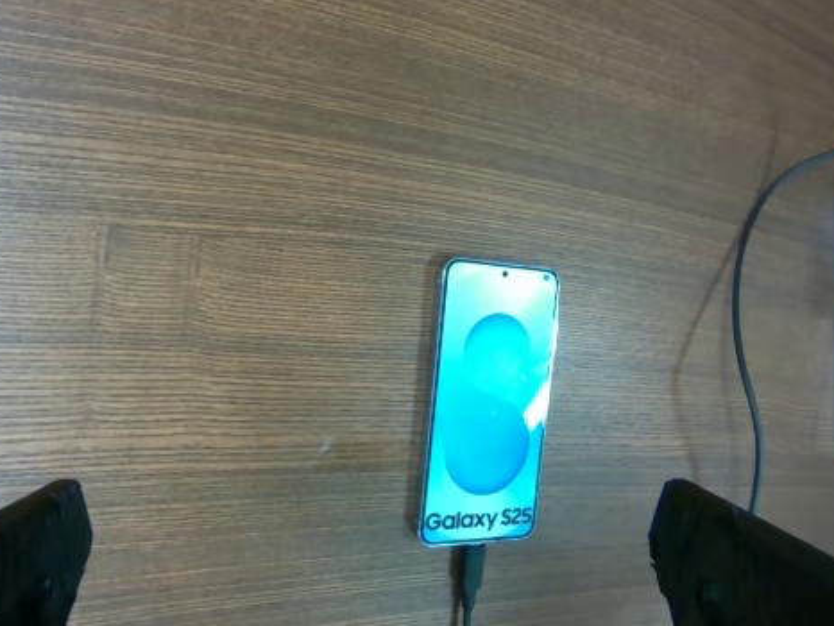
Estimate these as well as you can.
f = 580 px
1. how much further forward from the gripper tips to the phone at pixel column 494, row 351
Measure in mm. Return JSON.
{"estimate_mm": 189}
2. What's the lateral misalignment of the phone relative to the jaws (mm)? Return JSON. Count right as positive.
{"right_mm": 62}
